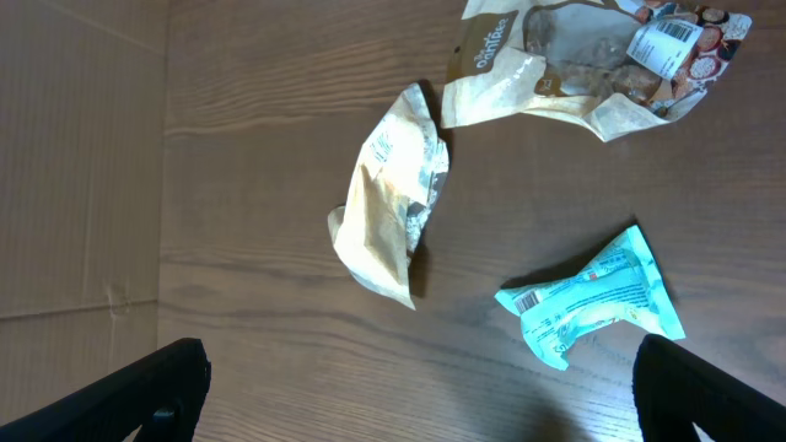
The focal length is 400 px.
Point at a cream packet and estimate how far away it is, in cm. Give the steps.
Location: (393, 195)
Opposite edges: (365, 286), (415, 83)
Span in pixels = sqrt((415 - 365)**2 + (286 - 83)**2) = 209 px
Actual span ~ 20.7 cm
Depth = focal length * actual span / span in pixels = 400 * 20.7 / 209 = 39.6 cm
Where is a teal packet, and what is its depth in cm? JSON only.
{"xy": [590, 301], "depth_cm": 30.2}
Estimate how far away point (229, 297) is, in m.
0.54
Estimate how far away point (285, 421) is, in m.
0.49
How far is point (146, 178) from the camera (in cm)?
60.0
